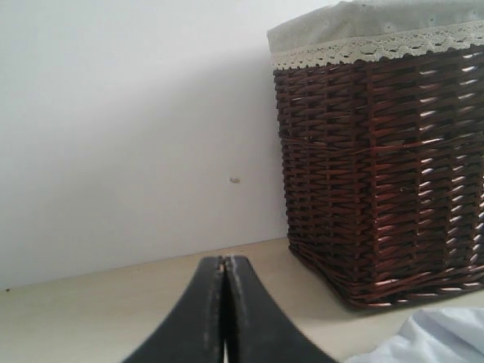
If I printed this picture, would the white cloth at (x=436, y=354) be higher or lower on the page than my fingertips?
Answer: lower
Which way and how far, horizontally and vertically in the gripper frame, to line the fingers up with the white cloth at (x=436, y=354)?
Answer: right 21.1 cm, down 23.1 cm
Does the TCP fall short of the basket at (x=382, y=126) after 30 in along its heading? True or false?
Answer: false
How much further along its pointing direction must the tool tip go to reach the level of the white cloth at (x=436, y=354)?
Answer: 21.4 cm
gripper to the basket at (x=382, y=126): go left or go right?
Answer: right
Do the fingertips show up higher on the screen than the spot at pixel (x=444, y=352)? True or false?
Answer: true
